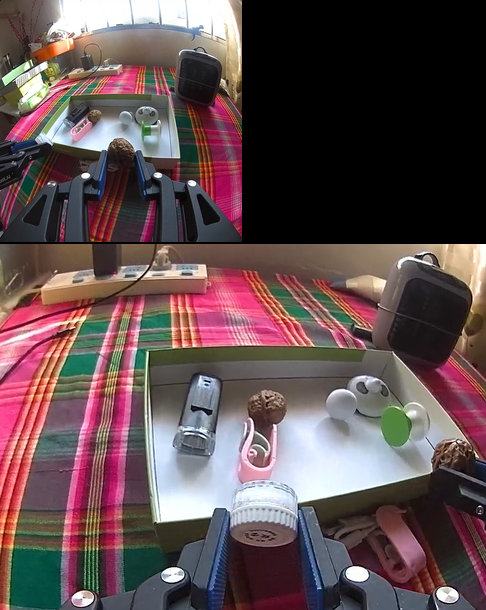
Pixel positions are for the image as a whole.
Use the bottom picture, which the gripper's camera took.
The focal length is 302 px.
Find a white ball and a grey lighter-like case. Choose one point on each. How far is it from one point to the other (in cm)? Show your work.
White ball: at (340, 402), depth ≈ 23.5 cm
Grey lighter-like case: at (198, 413), depth ≈ 19.3 cm
Difference across the image ≈ 10.5 cm
Depth difference = 23.5 − 19.3 = 4.2 cm
Straight-line distance = √(difference across the image² + depth difference²) = √(10.5² + 4.2²) = 11.3 cm
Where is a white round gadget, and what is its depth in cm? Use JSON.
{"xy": [371, 392], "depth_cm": 25.3}
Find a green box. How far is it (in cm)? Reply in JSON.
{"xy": [159, 450], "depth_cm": 19.4}
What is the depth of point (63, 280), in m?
0.333
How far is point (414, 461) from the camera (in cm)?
23.1
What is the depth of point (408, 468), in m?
0.225
